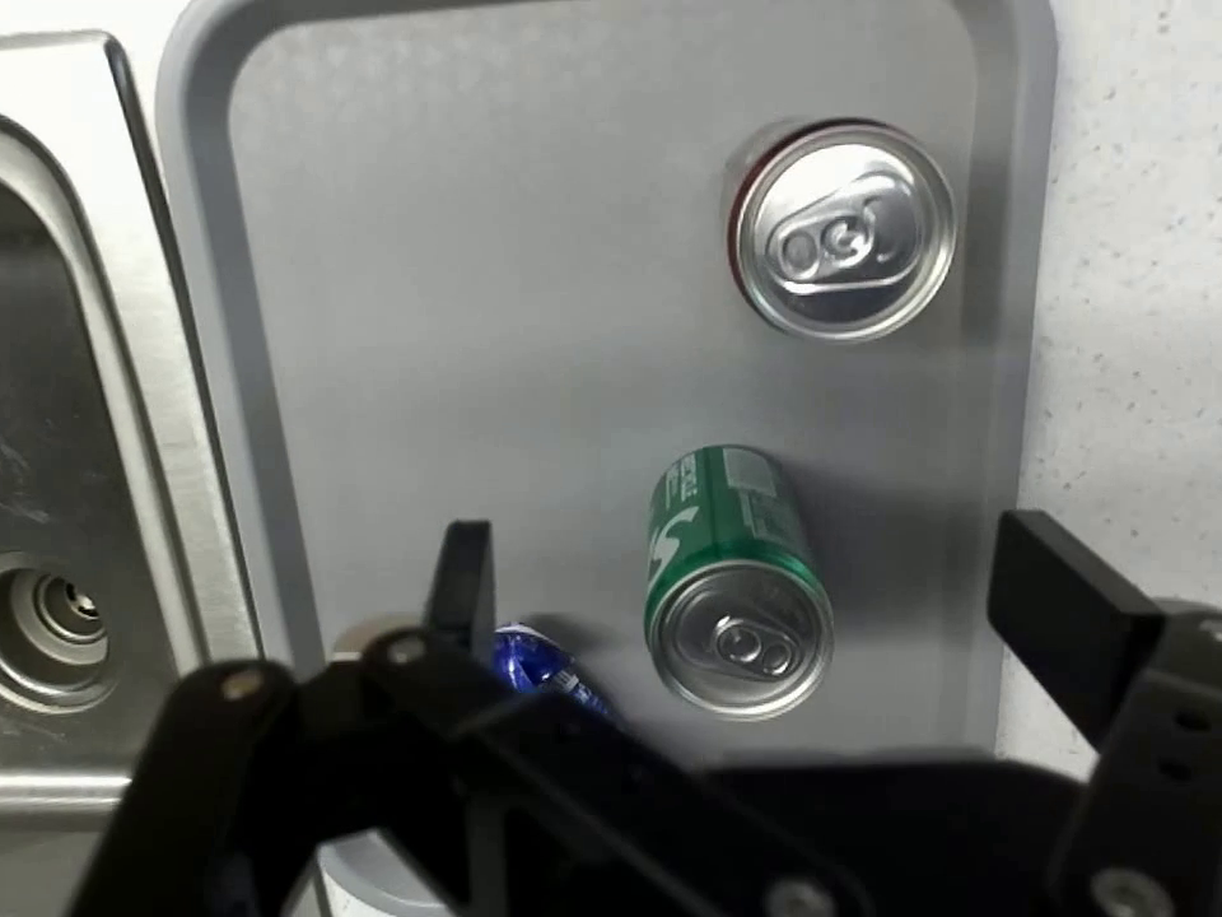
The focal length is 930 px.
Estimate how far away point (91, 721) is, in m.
0.615
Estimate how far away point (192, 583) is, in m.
0.414
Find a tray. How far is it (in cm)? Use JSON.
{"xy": [484, 339], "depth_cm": 35.9}
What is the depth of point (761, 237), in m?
0.237
